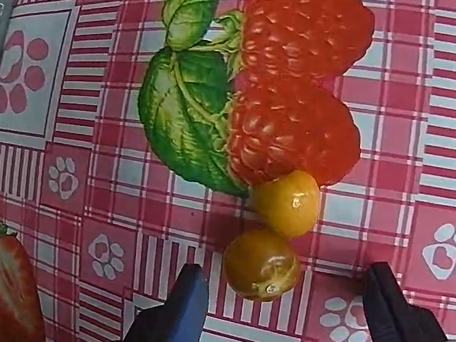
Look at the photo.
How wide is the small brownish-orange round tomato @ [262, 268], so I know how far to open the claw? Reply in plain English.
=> The small brownish-orange round tomato @ [262, 268] has a width of 2.2 centimetres.
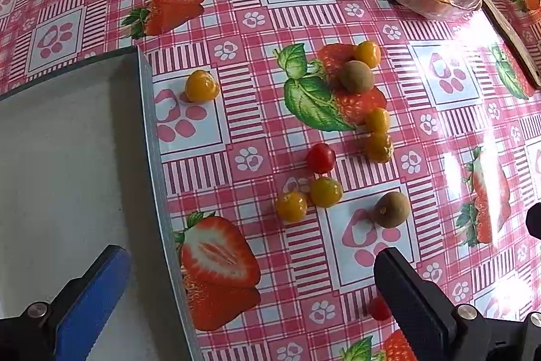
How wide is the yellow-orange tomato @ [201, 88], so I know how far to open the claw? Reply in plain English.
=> The yellow-orange tomato @ [201, 88] has a width of 2.5 centimetres.
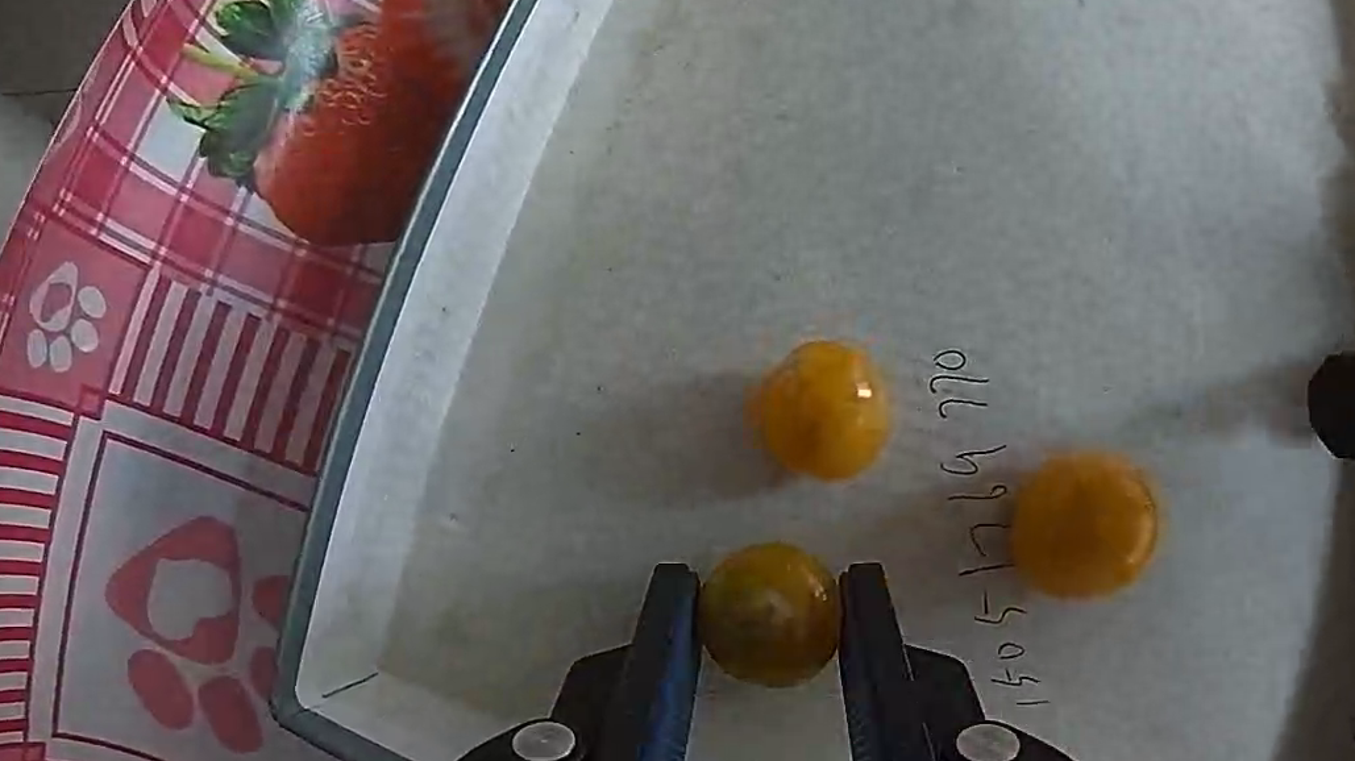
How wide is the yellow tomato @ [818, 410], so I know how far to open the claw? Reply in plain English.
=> The yellow tomato @ [818, 410] has a width of 2.1 centimetres.
